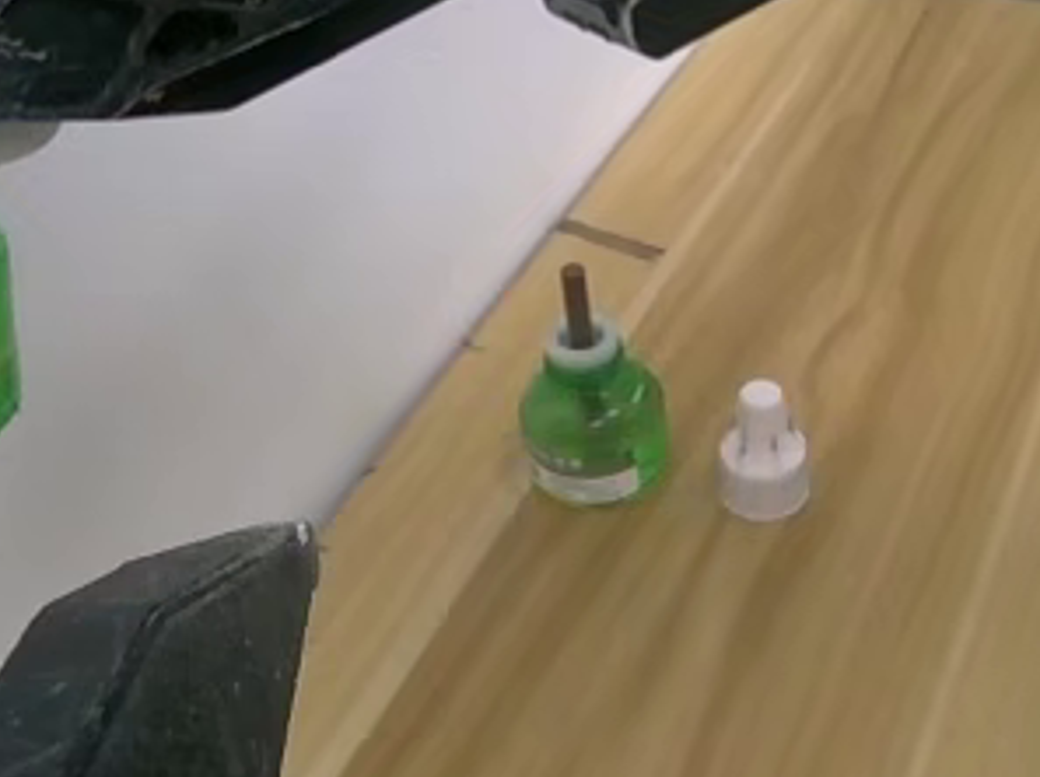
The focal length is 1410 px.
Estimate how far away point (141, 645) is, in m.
0.075
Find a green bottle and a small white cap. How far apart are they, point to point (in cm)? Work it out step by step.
Green bottle: at (590, 414), depth ≈ 41.7 cm
Small white cap: at (761, 456), depth ≈ 41.3 cm
Gap in the image plane ≈ 5.2 cm
Depth gap = 41.7 − 41.3 = 0.4 cm
Straight-line distance = √(gap in the image plane² + depth gap²) = √(5.2² + 0.4²) = 5.2 cm
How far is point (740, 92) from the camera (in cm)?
60.3
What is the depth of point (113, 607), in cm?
7.9
